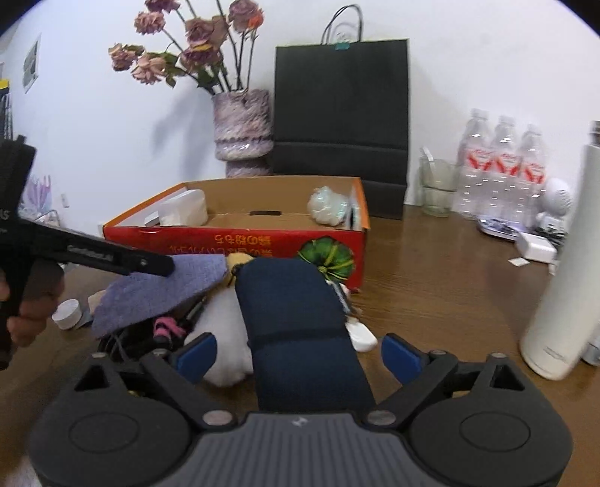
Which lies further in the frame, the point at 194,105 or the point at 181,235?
the point at 194,105

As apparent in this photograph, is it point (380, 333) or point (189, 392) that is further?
point (380, 333)

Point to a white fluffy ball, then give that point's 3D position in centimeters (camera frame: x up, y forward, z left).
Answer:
(225, 337), at (-4.4, 17.3, 5.0)

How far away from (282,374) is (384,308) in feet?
0.489

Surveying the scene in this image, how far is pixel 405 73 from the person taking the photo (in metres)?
0.336

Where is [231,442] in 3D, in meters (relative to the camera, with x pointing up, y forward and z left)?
(-0.035, 0.047, 0.014)

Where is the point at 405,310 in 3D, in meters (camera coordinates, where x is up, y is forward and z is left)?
(-0.040, 0.255, -0.100)

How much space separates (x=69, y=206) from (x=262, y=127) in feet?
4.312

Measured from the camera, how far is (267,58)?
0.483 m

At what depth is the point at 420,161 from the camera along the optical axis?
0.494m

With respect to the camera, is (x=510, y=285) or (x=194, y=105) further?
(x=194, y=105)

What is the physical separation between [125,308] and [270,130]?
460 mm

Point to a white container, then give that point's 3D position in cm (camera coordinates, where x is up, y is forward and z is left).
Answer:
(183,213), at (8.5, 39.3, 18.0)

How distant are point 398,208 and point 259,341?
1.260ft

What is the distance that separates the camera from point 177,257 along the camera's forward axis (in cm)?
23.3

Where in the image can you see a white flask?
(563, 281)

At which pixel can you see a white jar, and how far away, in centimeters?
(67, 314), 22.9 centimeters

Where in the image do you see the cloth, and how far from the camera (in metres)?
(157, 295), 0.202 metres

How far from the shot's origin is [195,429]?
2.13 inches

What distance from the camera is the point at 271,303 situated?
0.171 m

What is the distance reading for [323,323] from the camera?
17.0cm

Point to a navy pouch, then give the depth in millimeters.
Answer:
(300, 329), 161 millimeters

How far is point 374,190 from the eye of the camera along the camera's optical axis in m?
0.458
